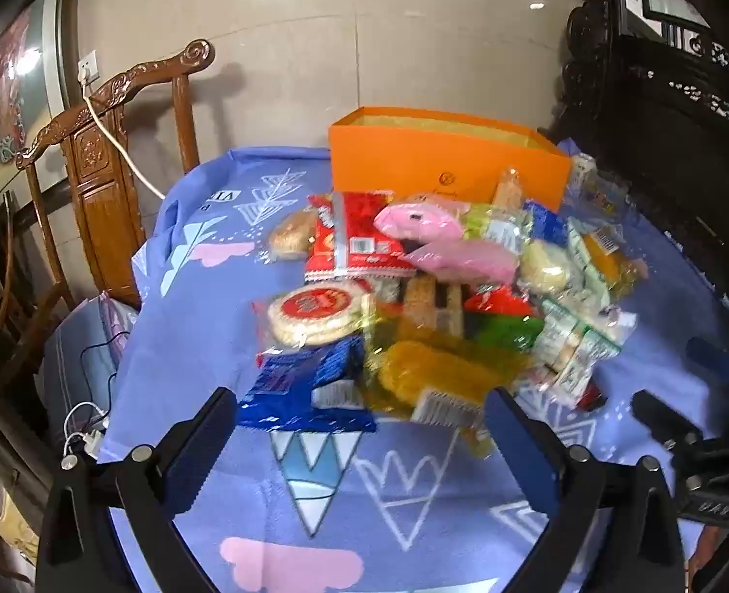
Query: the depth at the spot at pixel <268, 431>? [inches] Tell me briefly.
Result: The camera sees the spot at pixel <268, 431> at a depth of 7in.
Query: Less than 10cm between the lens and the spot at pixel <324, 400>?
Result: no
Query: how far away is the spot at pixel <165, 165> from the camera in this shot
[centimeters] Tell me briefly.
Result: The spot at pixel <165, 165> is at a depth of 57cm.
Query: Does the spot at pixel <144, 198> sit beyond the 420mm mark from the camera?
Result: yes
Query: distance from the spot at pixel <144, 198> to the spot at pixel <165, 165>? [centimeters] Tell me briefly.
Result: Straight-line distance, the spot at pixel <144, 198> to the spot at pixel <165, 165>: 11cm.
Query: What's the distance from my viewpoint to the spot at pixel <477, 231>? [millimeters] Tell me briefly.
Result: Seen from the camera, the spot at pixel <477, 231> lies at a depth of 276mm.
